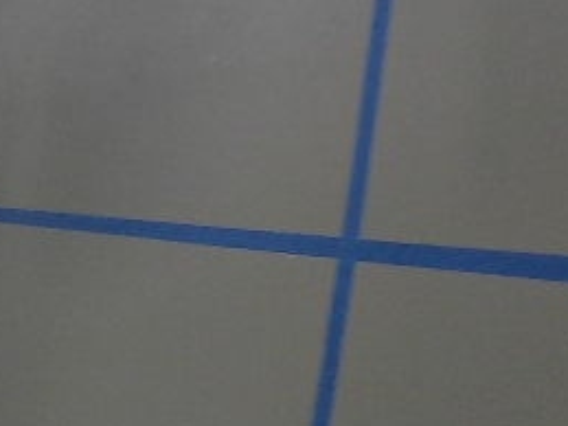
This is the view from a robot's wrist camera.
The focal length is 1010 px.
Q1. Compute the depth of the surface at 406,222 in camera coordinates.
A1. 0.446 meters or so.

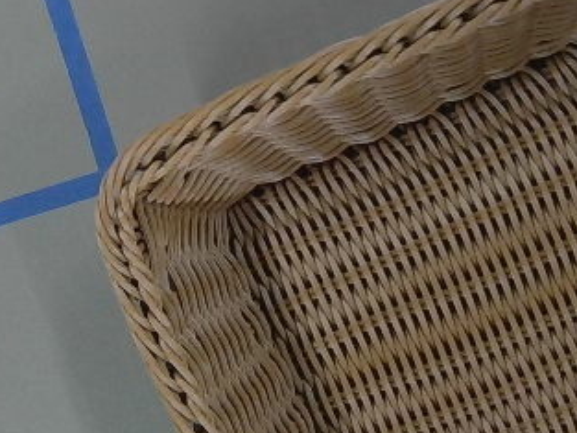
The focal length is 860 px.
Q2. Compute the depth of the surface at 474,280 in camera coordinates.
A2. 0.348 meters or so.

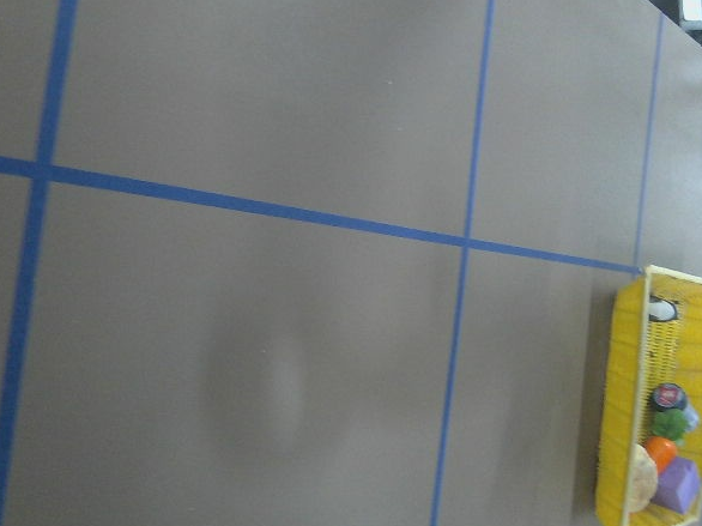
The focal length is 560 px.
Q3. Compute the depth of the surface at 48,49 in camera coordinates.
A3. 0.334 meters or so.

